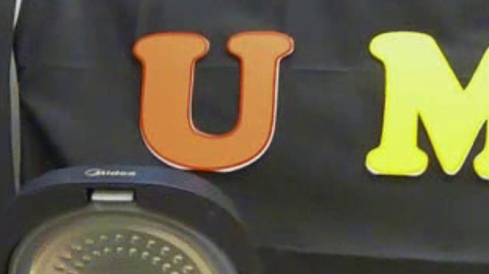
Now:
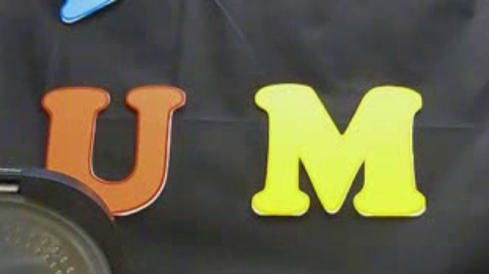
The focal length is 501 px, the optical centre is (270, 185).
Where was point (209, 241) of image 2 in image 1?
[319, 199]
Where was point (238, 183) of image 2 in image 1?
[351, 138]
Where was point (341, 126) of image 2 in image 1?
[463, 80]
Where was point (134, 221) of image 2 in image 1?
[239, 177]
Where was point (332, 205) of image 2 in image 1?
[451, 166]
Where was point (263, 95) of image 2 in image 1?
[378, 43]
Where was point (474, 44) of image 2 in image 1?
out of view
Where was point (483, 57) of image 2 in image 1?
out of view
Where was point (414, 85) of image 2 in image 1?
out of view
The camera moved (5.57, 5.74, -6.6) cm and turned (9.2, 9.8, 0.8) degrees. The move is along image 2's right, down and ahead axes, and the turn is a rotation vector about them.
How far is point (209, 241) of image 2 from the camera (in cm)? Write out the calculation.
In image 1: (319, 199)
Lens distortion: too large to triangulate
Depth by eye ≈ 92.0 cm
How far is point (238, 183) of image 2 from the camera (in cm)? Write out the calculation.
In image 1: (351, 138)
Lens distortion: too large to triangulate
Depth by eye ≈ 93.3 cm
